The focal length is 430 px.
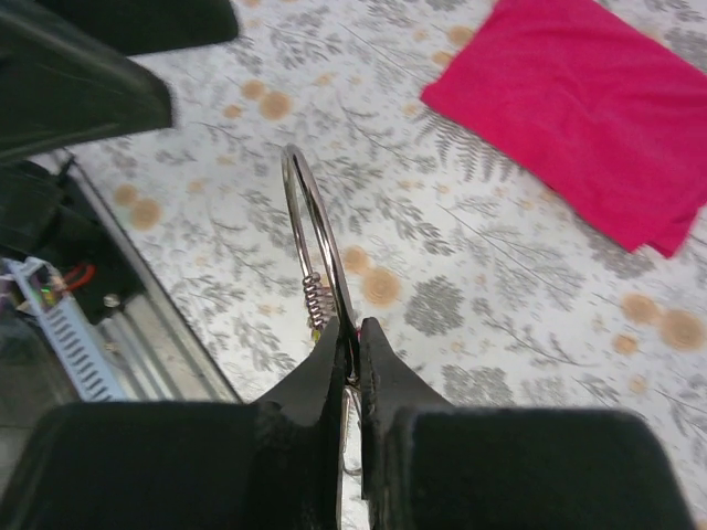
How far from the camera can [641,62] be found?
1.533 ft

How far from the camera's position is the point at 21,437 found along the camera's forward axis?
45.1cm

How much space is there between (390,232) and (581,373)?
231mm

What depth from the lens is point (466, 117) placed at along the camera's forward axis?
476 mm

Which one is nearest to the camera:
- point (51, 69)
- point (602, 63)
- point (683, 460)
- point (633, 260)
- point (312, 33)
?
point (51, 69)

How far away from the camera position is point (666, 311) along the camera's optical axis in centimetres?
40.9

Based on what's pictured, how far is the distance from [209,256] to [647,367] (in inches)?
17.94

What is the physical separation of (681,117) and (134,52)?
516 millimetres

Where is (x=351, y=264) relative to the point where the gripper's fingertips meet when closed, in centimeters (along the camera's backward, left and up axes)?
(-31.0, 0.5, 2.4)

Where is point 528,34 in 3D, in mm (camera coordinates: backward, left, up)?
(-487, -195, 268)

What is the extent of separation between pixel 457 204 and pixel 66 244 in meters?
0.417

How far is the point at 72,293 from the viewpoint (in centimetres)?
47.8

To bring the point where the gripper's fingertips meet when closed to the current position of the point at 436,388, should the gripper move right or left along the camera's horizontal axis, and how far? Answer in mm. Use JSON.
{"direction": "right", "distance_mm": 77}

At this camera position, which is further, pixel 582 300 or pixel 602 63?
pixel 602 63

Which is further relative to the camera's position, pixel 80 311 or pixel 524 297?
pixel 80 311

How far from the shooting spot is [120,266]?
480mm

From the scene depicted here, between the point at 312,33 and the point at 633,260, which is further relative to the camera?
the point at 312,33

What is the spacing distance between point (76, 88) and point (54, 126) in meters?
0.016

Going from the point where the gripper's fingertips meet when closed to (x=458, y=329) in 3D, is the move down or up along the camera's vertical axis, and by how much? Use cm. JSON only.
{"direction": "down", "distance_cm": 4.0}

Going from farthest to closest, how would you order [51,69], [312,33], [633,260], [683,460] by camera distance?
[312,33]
[633,260]
[683,460]
[51,69]

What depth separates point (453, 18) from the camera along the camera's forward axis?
0.531 m

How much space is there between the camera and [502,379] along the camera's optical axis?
41.0 cm

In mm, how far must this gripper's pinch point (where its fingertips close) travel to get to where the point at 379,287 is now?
300

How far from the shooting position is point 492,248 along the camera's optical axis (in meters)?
0.446

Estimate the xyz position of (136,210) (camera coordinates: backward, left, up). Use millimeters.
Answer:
(-509, 262, 71)

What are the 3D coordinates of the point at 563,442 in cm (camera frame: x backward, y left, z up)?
(-3.2, -1.6, -1.3)

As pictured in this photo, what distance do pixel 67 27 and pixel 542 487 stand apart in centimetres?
13.2
